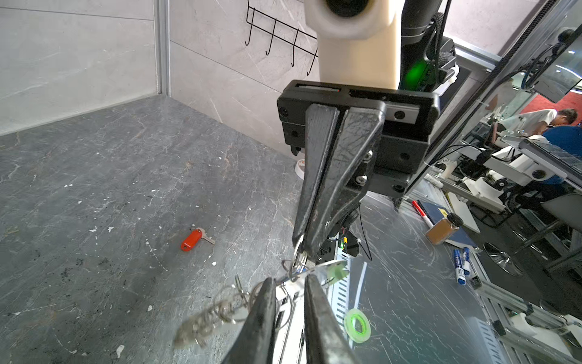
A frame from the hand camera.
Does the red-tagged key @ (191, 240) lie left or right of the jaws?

left

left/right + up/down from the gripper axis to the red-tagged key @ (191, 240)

left 19.9 cm; down 21.5 cm

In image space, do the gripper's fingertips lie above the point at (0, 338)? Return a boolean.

true

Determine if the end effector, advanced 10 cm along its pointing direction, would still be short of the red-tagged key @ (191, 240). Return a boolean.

true

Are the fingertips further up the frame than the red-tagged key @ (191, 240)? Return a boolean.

false

